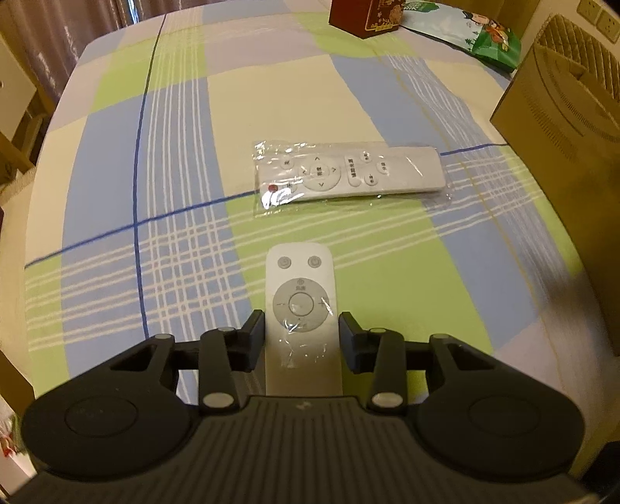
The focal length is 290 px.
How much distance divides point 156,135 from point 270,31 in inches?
9.26

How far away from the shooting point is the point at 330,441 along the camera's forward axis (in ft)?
0.158

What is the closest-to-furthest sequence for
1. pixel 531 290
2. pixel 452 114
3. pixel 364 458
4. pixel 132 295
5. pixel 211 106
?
pixel 364 458
pixel 132 295
pixel 531 290
pixel 211 106
pixel 452 114

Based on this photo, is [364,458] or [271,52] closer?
[364,458]

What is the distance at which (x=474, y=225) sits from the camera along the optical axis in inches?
8.33

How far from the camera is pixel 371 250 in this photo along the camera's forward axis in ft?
0.642

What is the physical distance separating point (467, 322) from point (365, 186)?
124 millimetres

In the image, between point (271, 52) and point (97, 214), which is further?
point (271, 52)

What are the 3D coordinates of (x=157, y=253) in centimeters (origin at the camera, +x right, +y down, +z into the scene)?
(-10.1, 0.4, 18.3)

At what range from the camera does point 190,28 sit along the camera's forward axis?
324 millimetres

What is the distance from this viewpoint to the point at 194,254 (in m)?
0.185

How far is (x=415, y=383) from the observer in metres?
0.153

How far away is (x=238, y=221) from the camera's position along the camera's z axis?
0.198m

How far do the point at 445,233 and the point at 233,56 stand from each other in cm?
30.3

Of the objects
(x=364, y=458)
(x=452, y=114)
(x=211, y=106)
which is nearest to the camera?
(x=364, y=458)

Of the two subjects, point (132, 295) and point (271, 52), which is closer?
point (132, 295)

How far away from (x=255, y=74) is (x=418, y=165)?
0.198m

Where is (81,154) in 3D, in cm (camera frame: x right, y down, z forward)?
(-22.1, -9.2, 21.4)

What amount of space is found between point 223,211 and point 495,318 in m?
0.218

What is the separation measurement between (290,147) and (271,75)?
4.64 inches

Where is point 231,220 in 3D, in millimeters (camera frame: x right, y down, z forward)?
(-50, -19, 198)

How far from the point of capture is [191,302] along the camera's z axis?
6.76 inches

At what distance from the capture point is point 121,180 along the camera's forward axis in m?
0.205
